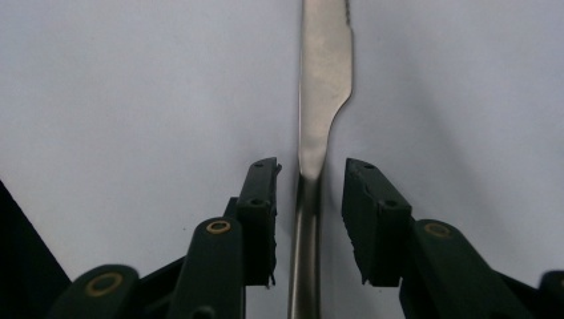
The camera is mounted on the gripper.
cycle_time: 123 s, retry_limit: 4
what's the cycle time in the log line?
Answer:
The cycle time is 123 s.
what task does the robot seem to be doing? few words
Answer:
Lining up to grasp a knife
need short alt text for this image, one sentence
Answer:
A dark two-fingered gripper straddles a metal table knife on a pale surface.
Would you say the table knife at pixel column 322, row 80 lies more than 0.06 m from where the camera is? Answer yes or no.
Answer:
Yes.
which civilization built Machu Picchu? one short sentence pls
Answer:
The Inca built Machu Picchu.
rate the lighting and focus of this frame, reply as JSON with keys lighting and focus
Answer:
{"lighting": "dim but even", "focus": "slightly soft"}
